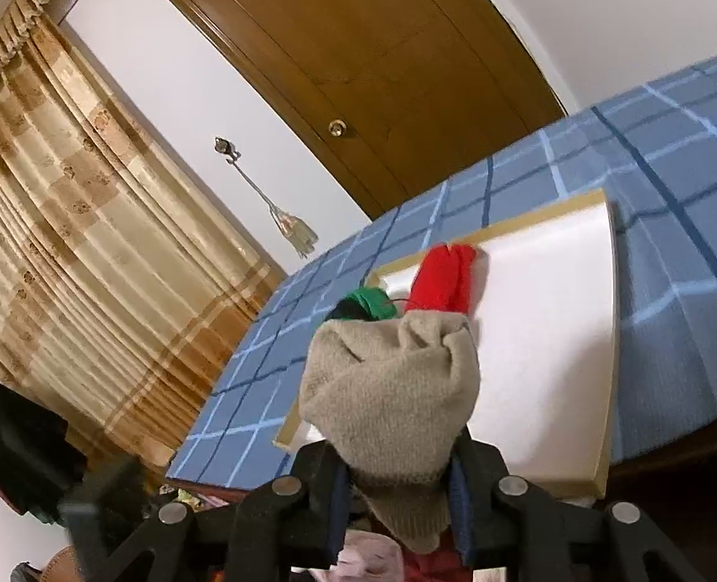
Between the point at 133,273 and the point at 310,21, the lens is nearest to the point at 310,21.
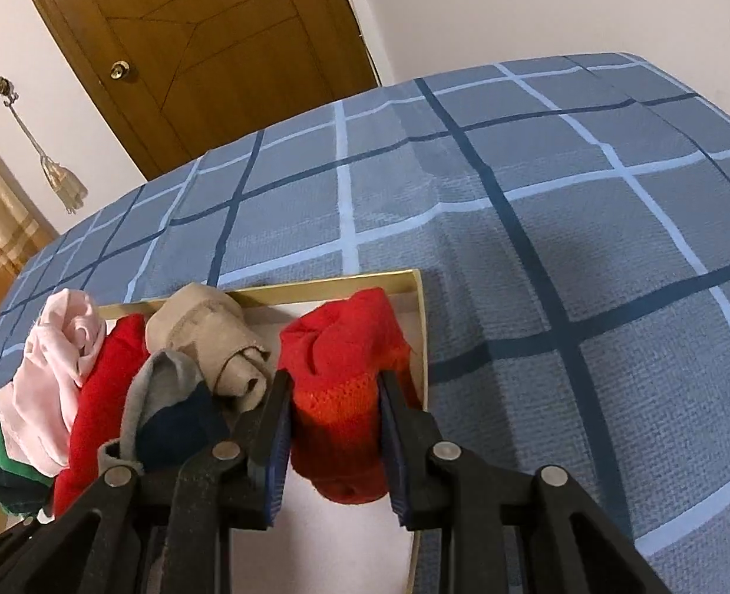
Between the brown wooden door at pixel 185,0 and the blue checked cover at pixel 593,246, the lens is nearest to the blue checked cover.
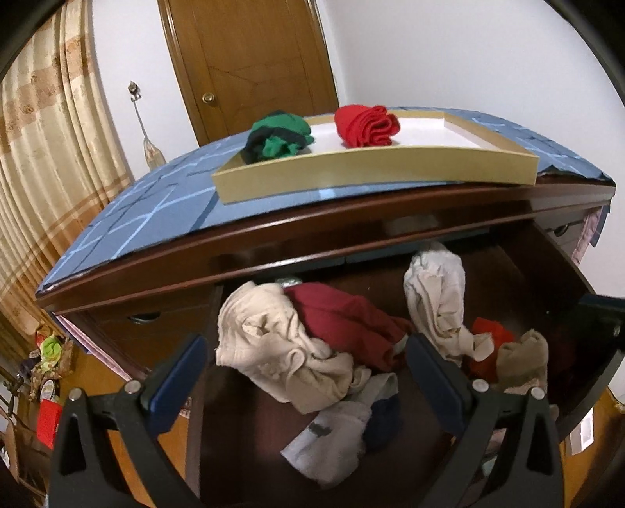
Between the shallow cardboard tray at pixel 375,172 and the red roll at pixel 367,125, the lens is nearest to the shallow cardboard tray.
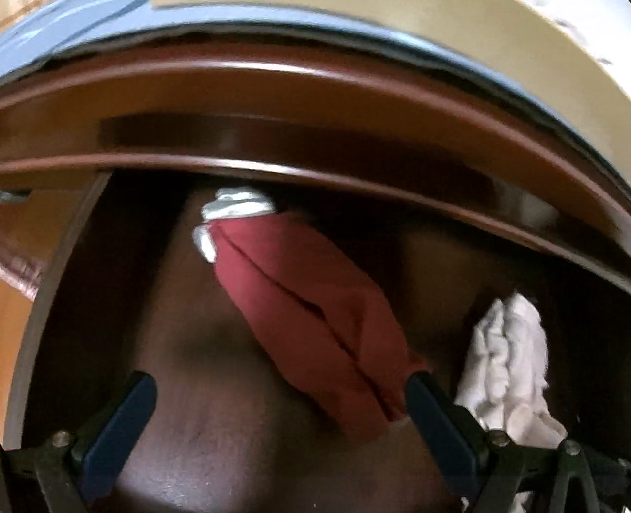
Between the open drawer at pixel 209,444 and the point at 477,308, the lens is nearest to the open drawer at pixel 209,444.
